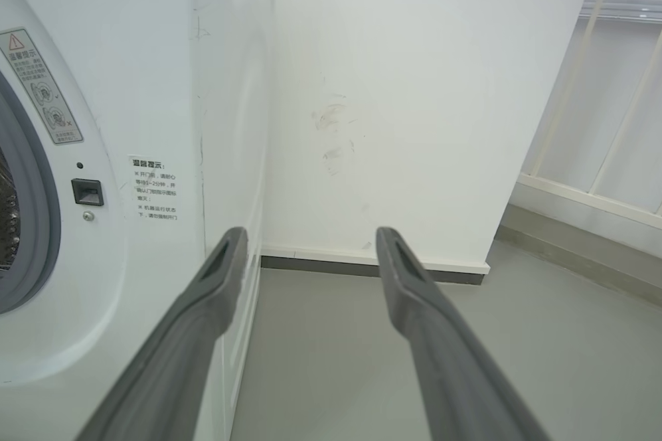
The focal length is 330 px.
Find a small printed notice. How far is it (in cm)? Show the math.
Pixel: (153, 179)
Opposite edges: (152, 159), (158, 221)
Size in pixels = √((158 − 152)² + (221 − 159)²) = 62 px
Physical size ≈ 5.0 cm
Depth = focal length × physical size ÷ size in pixels = 330 × 5.0 ÷ 62 = 26.6 cm
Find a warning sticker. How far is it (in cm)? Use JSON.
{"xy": [14, 41], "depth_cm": 22.0}
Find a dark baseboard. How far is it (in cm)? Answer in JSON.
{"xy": [271, 262], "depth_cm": 102.1}
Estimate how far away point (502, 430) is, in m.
0.055
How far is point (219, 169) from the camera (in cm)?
29.8
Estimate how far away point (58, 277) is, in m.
0.315
